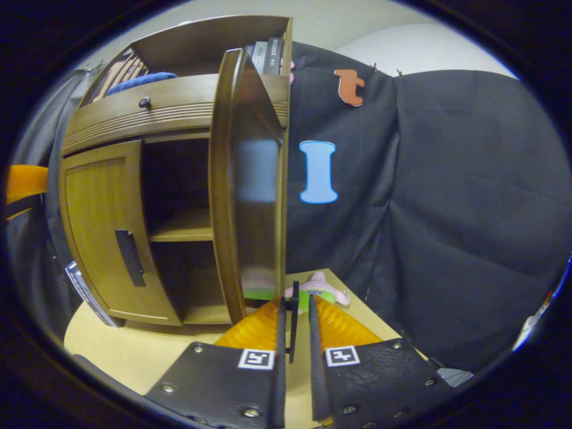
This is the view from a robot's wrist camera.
* **depth to the inner shelf at pixel (184, 226):** 397 millimeters
* **the point at (330, 93) observed depth:** 720 millimeters
* **viewer distance to the plush toy at pixel (321, 289):** 609 millimeters
* **3D dist the point at (330, 93) to the plush toy at pixel (321, 289):** 958 millimeters
* **the point at (429, 193) depth from viewpoint:** 685 millimeters
* **straight-line distance the point at (358, 306) to the inner shelf at pixel (184, 226):** 621 millimeters
